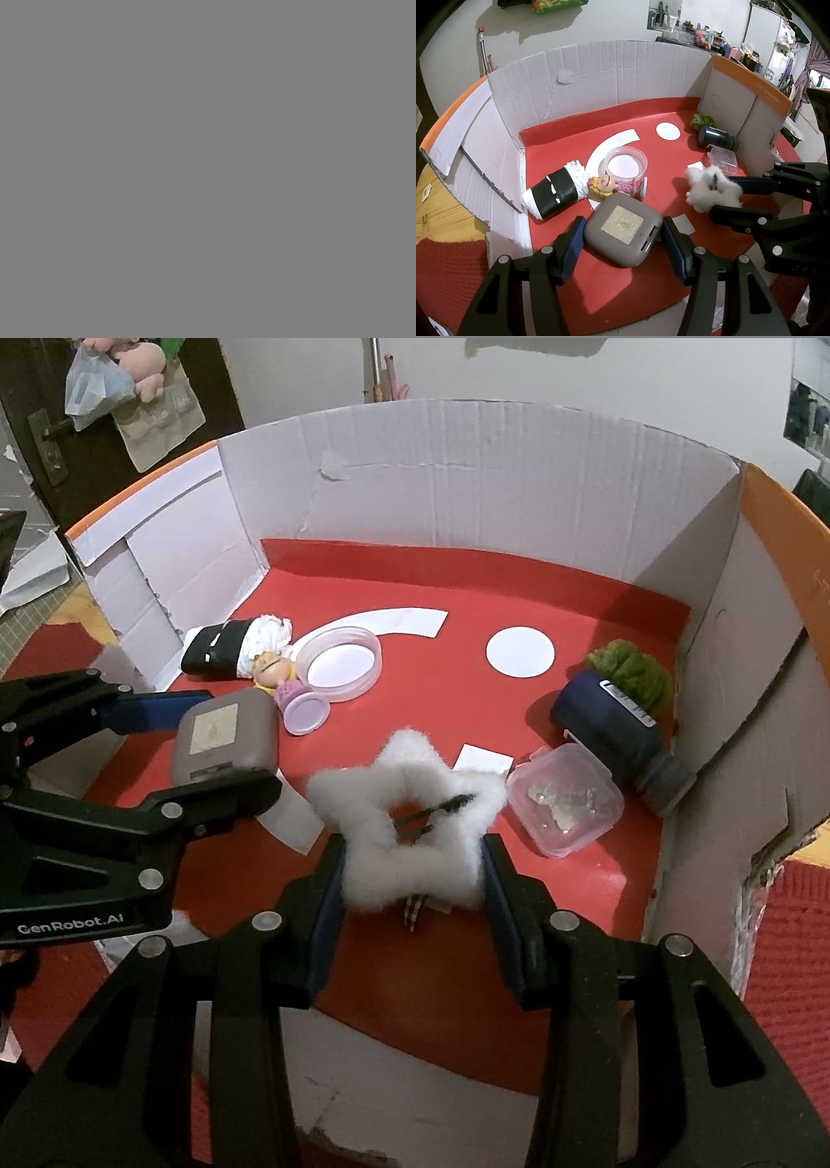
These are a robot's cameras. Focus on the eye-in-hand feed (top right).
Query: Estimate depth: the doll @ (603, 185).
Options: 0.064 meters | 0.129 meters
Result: 0.129 meters
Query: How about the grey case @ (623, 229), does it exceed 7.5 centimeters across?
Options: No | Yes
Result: No
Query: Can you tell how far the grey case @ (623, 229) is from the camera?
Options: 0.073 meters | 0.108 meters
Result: 0.108 meters
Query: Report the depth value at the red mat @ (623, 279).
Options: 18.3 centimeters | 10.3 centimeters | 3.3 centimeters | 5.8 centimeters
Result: 10.3 centimeters
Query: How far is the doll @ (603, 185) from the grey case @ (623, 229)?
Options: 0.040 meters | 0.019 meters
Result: 0.040 meters
